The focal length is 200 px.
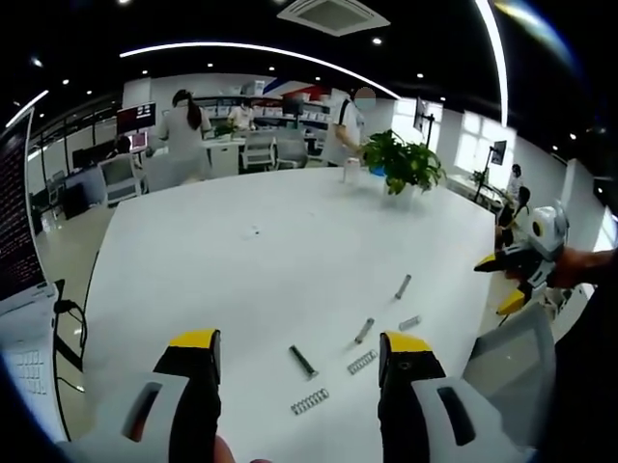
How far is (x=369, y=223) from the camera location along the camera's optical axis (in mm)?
682

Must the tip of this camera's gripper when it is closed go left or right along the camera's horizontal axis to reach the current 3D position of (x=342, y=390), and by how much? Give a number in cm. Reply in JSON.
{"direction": "right", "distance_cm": 5.1}

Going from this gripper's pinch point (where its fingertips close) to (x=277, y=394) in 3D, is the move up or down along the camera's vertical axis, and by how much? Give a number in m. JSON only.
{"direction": "down", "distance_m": 0.149}

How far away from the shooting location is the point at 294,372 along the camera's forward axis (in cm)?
24.9

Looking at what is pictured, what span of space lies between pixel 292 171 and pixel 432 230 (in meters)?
0.870

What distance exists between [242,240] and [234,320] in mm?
251

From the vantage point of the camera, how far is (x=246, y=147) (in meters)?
2.678

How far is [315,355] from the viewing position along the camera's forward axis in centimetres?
27.7

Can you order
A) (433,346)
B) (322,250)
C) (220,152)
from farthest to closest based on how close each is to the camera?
(220,152), (322,250), (433,346)

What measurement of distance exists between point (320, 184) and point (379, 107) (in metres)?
5.991

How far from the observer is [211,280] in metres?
0.387

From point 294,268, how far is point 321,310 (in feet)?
0.404

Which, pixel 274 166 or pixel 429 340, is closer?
pixel 429 340

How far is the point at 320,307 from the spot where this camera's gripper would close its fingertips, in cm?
25.6

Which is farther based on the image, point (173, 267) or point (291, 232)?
point (291, 232)

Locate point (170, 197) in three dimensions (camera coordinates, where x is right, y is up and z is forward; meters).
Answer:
(-0.586, 0.192, 0.748)

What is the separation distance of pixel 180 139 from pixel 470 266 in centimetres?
262.9

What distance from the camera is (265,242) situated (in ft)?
1.712

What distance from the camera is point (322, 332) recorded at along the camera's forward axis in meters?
0.315

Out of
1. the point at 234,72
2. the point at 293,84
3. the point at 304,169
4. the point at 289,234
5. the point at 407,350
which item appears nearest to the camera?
the point at 407,350

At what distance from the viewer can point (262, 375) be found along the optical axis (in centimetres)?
23.9

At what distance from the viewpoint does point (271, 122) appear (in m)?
4.898

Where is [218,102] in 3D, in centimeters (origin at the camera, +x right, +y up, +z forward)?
(-221.1, 359.6, 409.2)

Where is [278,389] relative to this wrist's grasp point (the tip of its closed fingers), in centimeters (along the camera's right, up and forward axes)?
(-3.8, -14.4, 10.9)

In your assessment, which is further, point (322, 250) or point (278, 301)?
point (322, 250)

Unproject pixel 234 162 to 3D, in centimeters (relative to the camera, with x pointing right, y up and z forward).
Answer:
(-100.5, 113.2, 268.4)

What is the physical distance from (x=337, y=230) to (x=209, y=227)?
0.388m
